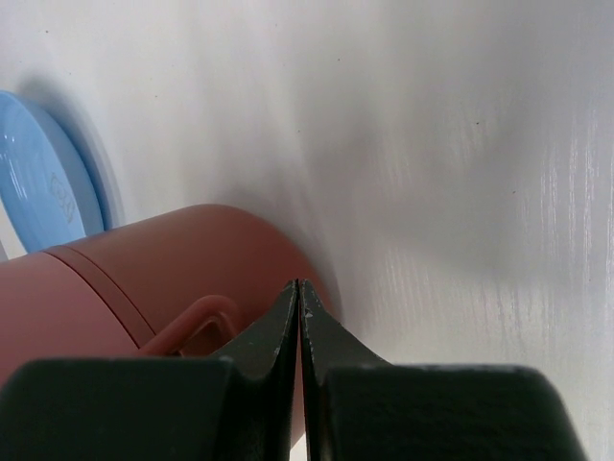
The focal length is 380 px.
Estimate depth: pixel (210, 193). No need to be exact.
around 9 inches
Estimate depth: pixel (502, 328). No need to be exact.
around 6 inches
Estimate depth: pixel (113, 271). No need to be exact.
around 5 inches
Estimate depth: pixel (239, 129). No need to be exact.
around 8 inches
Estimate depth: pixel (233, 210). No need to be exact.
around 8 inches
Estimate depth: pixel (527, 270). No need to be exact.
around 5 inches
